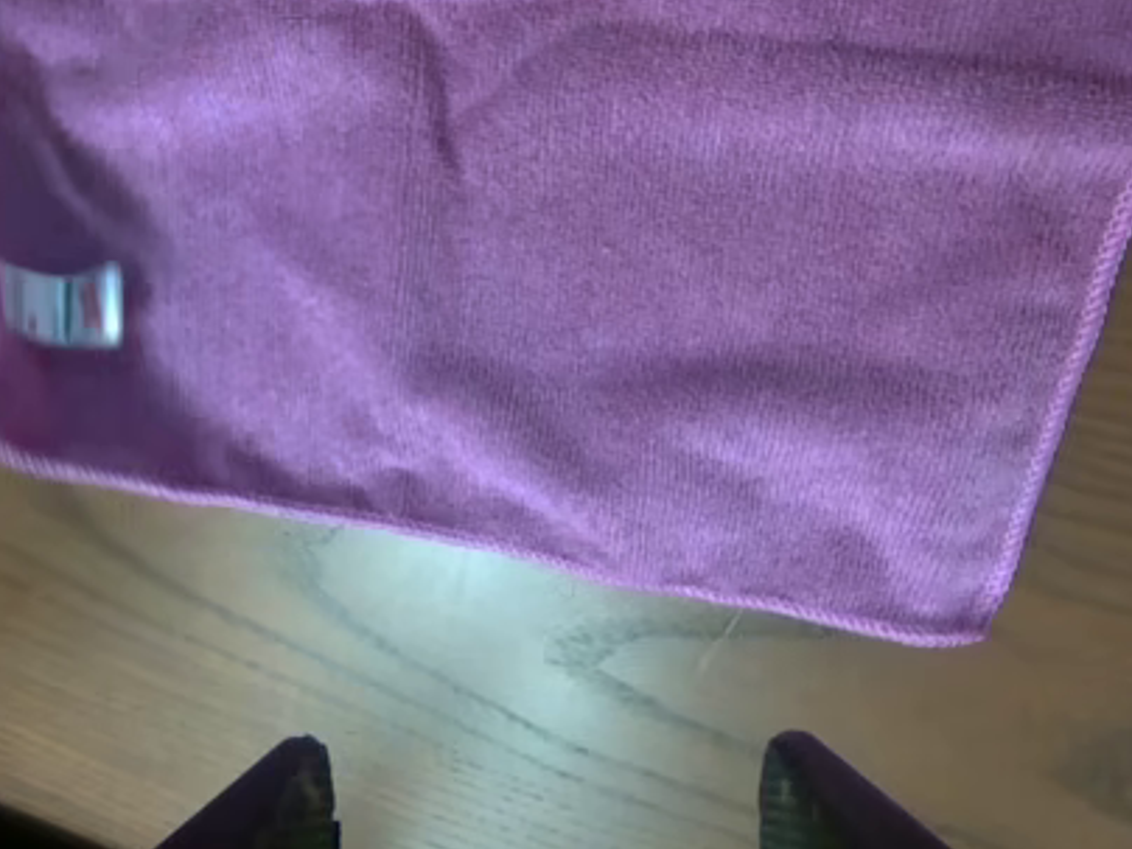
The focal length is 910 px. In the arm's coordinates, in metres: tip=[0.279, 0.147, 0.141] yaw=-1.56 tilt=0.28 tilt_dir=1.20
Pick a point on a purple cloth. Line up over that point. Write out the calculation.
Purple cloth: pixel (615, 253)
Where the gripper would land: (692, 422)
Error right in the image ≈ -0.022 m
Error up in the image ≈ 0.042 m
Image right, in the arm's axes = (cos(yaw), sin(yaw)) = (cos(-1.56), sin(-1.56)) = (0.011, -1.000)
Image up, in the arm's axes = (-sin(yaw), cos(yaw)) = (1.000, 0.011)
Move = error right × image right + error up × image up = -0.022 × (0.011, -1.000) + 0.042 × (1.000, 0.011) = (0.042, 0.022) m
Target = tip + move = (0.279, 0.147) + (0.042, 0.022) = (0.321, 0.169) m
Distance to move = √(0.042² + 0.022²) = 0.047 m
Lined up already (within 0.02 m)? 0.047 ≥ 0.02, so no
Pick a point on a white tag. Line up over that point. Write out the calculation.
White tag: pixel (60, 306)
Where the gripper would land: (692, 422)
Error right in the image ≈ -0.187 m
Error up in the image ≈ 0.023 m
Image right, in the arm's axes = (cos(yaw), sin(yaw)) = (cos(-1.56), sin(-1.56)) = (0.011, -1.000)
Image up, in the arm's axes = (-sin(yaw), cos(yaw)) = (1.000, 0.011)
Move = error right × image right + error up × image up = -0.187 × (0.011, -1.000) + 0.023 × (1.000, 0.011) = (0.021, 0.187) m
Target = tip + move = (0.279, 0.147) + (0.021, 0.187) = (0.300, 0.334) m
Distance to move = √(0.021² + 0.187²) = 0.188 m
Lined up already (within 0.02 m)? 0.188 ≥ 0.02, so no
